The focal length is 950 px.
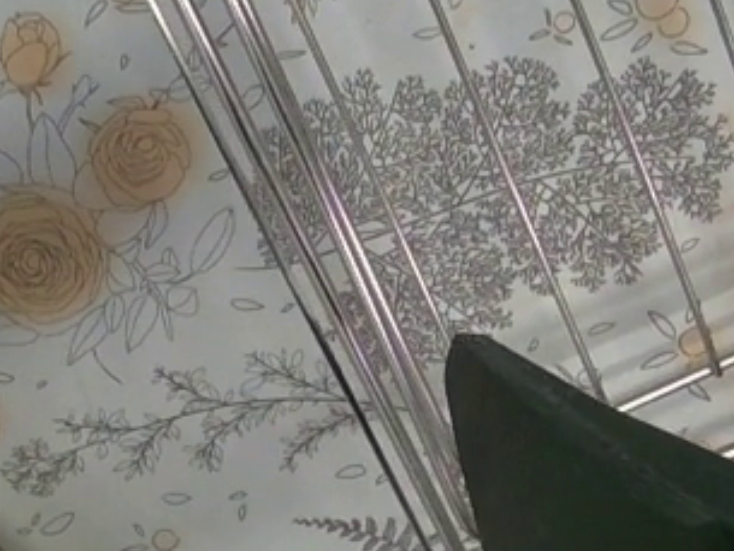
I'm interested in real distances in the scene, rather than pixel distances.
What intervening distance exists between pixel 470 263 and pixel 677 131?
0.07 meters

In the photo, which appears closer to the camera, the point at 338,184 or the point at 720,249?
the point at 338,184

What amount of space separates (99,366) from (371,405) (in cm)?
7.8

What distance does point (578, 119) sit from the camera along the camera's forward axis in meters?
0.26

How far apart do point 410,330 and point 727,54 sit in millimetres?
111

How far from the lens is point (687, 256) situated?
0.28 m

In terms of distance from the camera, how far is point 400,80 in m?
0.25

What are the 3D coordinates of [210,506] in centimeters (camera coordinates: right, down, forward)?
(-4.6, 6.8, 27.7)

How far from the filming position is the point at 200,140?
249 millimetres

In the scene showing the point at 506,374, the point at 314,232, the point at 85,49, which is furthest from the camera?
the point at 314,232

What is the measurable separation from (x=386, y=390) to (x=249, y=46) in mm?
104

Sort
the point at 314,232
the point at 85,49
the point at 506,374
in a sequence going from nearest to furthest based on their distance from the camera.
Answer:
the point at 506,374, the point at 85,49, the point at 314,232

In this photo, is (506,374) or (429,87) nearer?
(506,374)

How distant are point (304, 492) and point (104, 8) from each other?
14.8 centimetres

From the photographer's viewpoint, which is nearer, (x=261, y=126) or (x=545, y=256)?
(x=261, y=126)

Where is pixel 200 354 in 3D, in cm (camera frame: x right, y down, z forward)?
(-4.7, 2.2, 26.4)

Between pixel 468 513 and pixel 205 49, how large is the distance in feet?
0.51

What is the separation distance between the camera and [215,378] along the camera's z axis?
0.27 meters

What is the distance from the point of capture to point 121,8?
0.775ft

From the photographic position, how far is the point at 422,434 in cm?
28.0

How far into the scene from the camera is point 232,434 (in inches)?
10.69

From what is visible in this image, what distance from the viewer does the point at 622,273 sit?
27.7 cm

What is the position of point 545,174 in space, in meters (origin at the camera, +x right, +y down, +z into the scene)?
(0.047, -0.028, 0.266)
